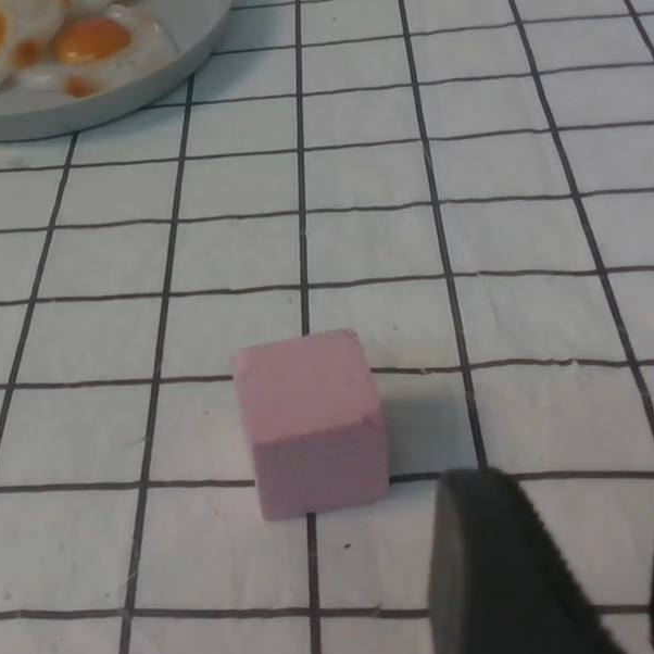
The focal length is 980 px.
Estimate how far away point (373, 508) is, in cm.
26.8
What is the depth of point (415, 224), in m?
0.348
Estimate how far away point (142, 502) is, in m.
0.282
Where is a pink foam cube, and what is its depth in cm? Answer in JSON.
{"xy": [310, 423], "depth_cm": 24.6}
